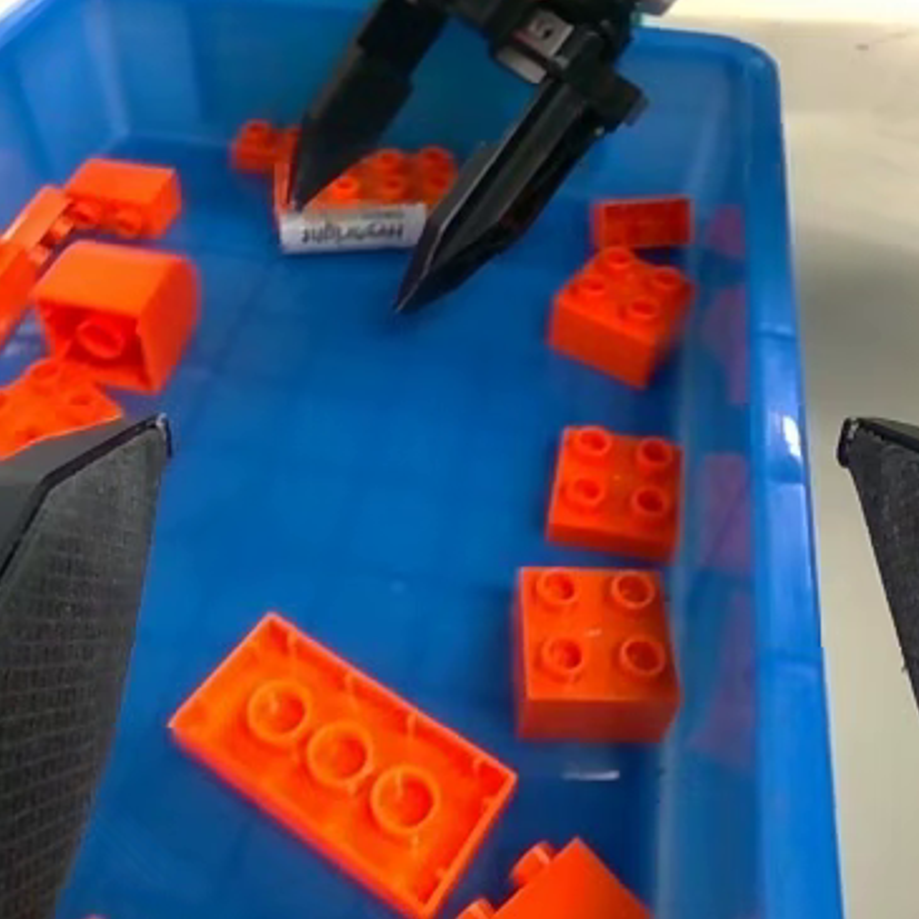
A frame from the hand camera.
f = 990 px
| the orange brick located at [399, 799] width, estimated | 1.2 in |
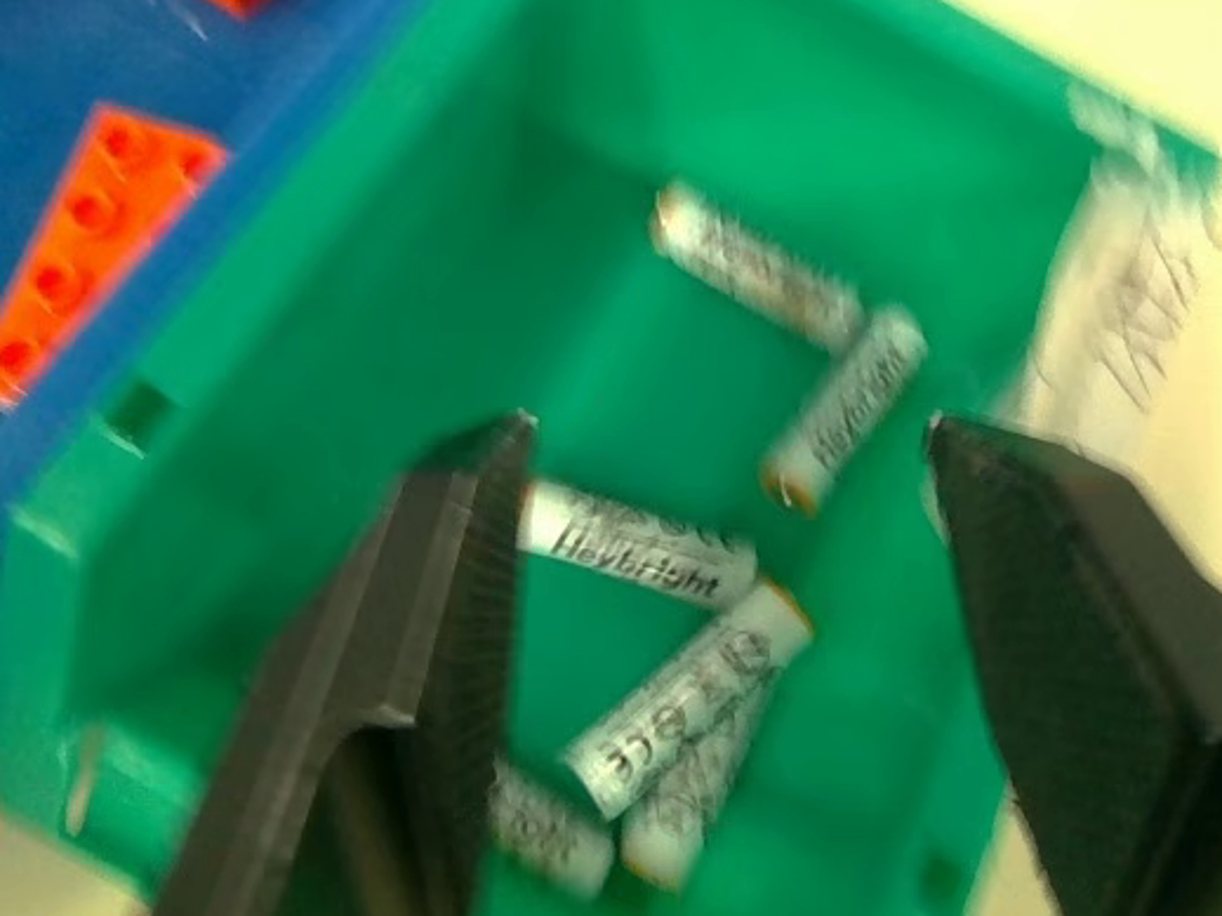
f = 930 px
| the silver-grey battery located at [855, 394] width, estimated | 0.6 in |
